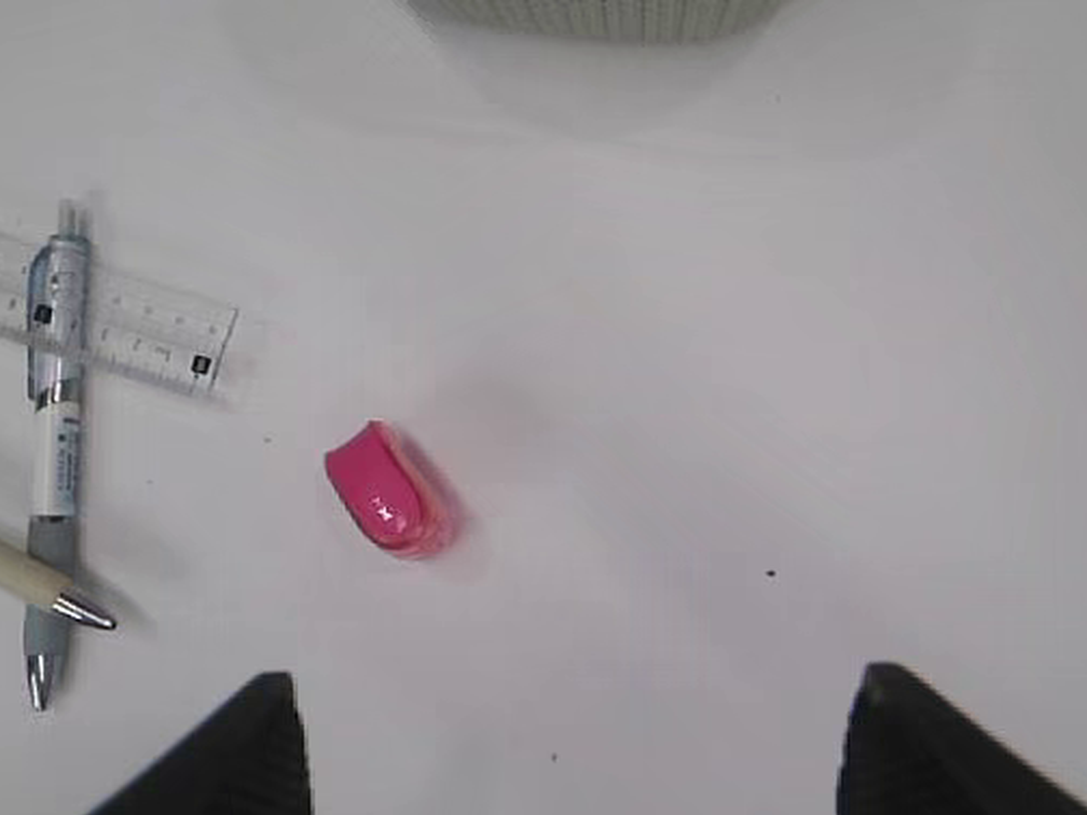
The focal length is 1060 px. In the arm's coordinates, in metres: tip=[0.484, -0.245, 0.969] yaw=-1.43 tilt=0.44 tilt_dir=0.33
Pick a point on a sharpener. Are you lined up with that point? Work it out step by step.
Sharpener: pixel (391, 492)
Going straight down, the gripper lands at: (610, 567)
Gap right in the image ≈ -0.055 m
Gap up in the image ≈ 0.022 m
Image right, in the arm's axes = (cos(yaw), sin(yaw)) = (cos(-1.43), sin(-1.43)) = (0.140, -0.990)
Image up, in the arm's axes = (-sin(yaw), cos(yaw)) = (0.990, 0.140)
Move = gap right * image right + gap up * image up = -0.055 * (0.140, -0.990) + 0.022 * (0.990, 0.140) = (0.014, 0.058) m
Target = tip + move = (0.484, -0.245) + (0.014, 0.058) = (0.498, -0.187) m
Distance to move = sqrt(0.014^2 + 0.058^2) = 0.060 m
Lined up (within 0.02 m)? 0.060 >= 0.02, so no
